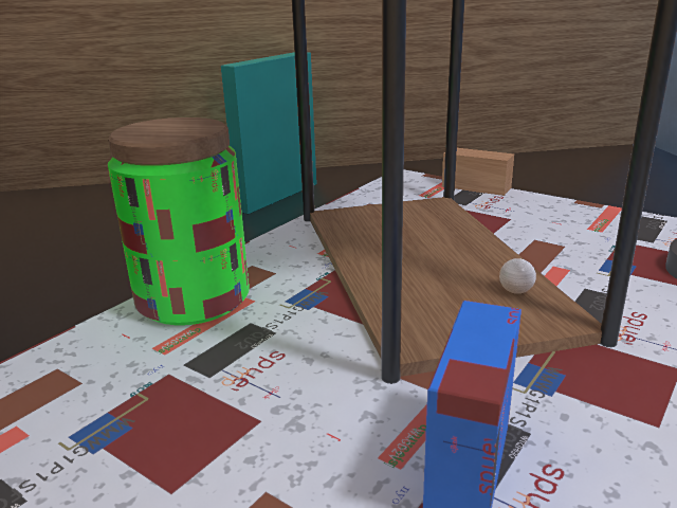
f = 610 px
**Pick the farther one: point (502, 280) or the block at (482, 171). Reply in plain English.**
Ranking point (502, 280) and the block at (482, 171) by depth, the farther comes out as the block at (482, 171).

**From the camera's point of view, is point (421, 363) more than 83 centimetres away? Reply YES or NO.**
NO

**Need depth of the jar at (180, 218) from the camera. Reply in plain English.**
The z-distance from the camera to the jar at (180, 218) is 41.6 centimetres.

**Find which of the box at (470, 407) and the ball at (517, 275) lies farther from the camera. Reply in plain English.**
For the box at (470, 407) versus the ball at (517, 275), the deeper object is the ball.

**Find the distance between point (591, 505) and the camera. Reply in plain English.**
From the viewpoint of this photo, point (591, 505) is 29.5 centimetres away.

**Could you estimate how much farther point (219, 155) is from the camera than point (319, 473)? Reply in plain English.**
Point (219, 155) is farther from the camera than point (319, 473) by 10.8 centimetres.

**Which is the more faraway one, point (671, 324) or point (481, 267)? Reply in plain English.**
Of point (671, 324) and point (481, 267), the more distant from the viewpoint is point (481, 267).

